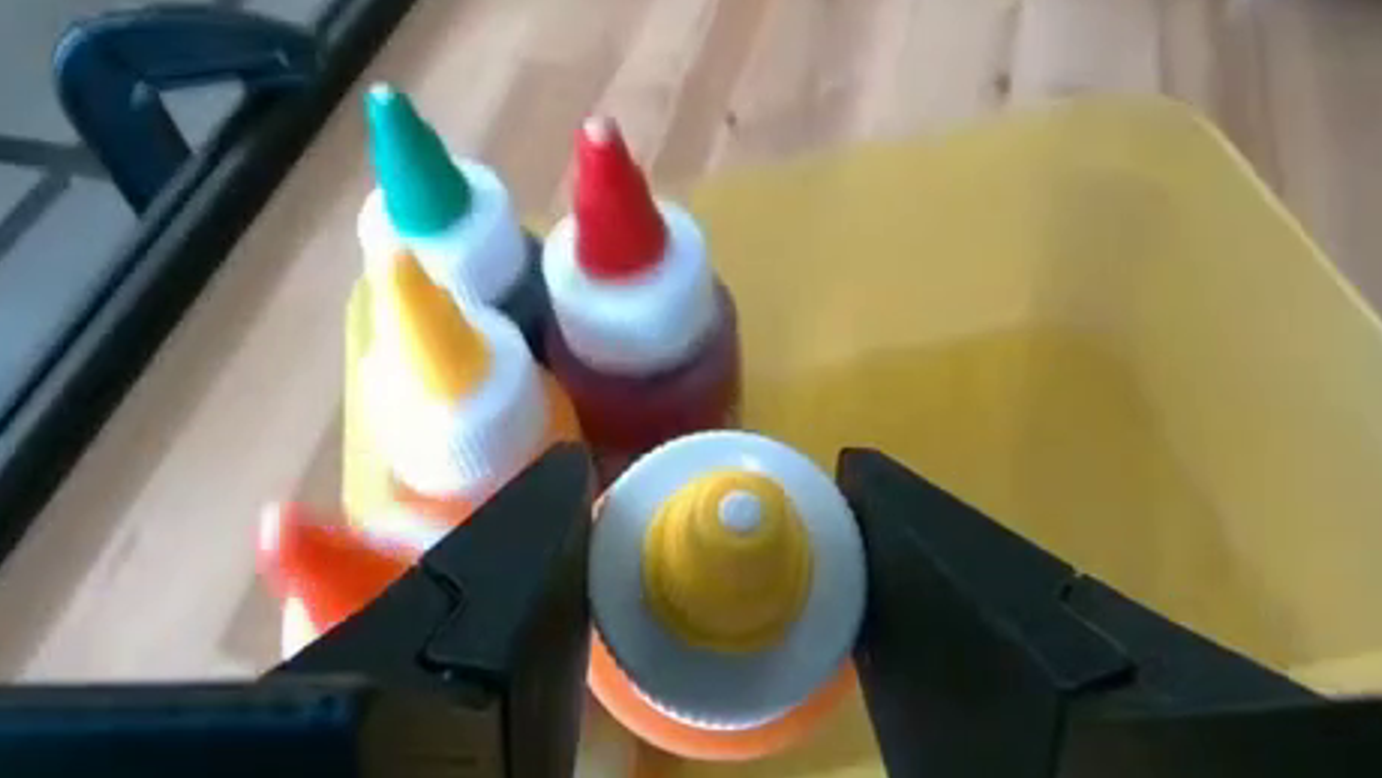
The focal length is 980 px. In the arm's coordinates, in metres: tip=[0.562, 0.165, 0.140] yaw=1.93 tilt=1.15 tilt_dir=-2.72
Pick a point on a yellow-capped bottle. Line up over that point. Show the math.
Yellow-capped bottle: at (722, 569)
Where the gripper would land: (736, 501)
Offset right in the picture: about -0.001 m
Offset up in the picture: about -0.018 m
Picture right, in the arm's axes = (cos(yaw), sin(yaw)) = (cos(1.93), sin(1.93)) = (-0.352, 0.936)
Picture up, in the arm's axes = (-sin(yaw), cos(yaw)) = (-0.936, -0.352)
Move = offset right * picture right + offset up * picture up = -0.001 * (-0.352, 0.936) + (-0.018) * (-0.936, -0.352) = (0.017, 0.005) m
New position = tip + move = (0.562, 0.165) + (0.017, 0.005) = (0.579, 0.170) m
Distance to move = sqrt(0.017^2 + 0.005^2) = 0.018 m
Lined up to begin with (within 0.02 m)? 0.018 < 0.02, so yes
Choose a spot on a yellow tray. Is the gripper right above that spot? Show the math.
Yellow tray: at (1362, 425)
Where the gripper would land: (736, 501)
Offset right in the picture: about 0.115 m
Offset up in the picture: about 0.051 m
Picture right, in the arm's axes = (cos(yaw), sin(yaw)) = (cos(1.93), sin(1.93)) = (-0.352, 0.936)
Picture up, in the arm's axes = (-sin(yaw), cos(yaw)) = (-0.936, -0.352)
Move = offset right * picture right + offset up * picture up = 0.115 * (-0.352, 0.936) + 0.051 * (-0.936, -0.352) = (-0.088, 0.090) m
New position = tip + move = (0.562, 0.165) + (-0.088, 0.090) = (0.474, 0.255) m
Distance to move = sqrt((-0.088)^2 + 0.090^2) = 0.126 m
Lined up (within 0.02 m)? 0.126 >= 0.02, so no
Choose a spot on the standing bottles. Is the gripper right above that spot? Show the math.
Standing bottles: at (536, 292)
Where the gripper would land: (736, 501)
Offset right in the picture: about -0.034 m
Offset up in the picture: about 0.066 m
Picture right, in the arm's axes = (cos(yaw), sin(yaw)) = (cos(1.93), sin(1.93)) = (-0.352, 0.936)
Picture up, in the arm's axes = (-sin(yaw), cos(yaw)) = (-0.936, -0.352)
Move = offset right * picture right + offset up * picture up = -0.034 * (-0.352, 0.936) + 0.066 * (-0.936, -0.352) = (-0.050, -0.055) m
New position = tip + move = (0.562, 0.165) + (-0.050, -0.055) = (0.512, 0.110) m
Distance to move = sqrt((-0.050)^2 + (-0.055)^2) = 0.074 m
Lined up (within 0.02 m)? 0.074 >= 0.02, so no
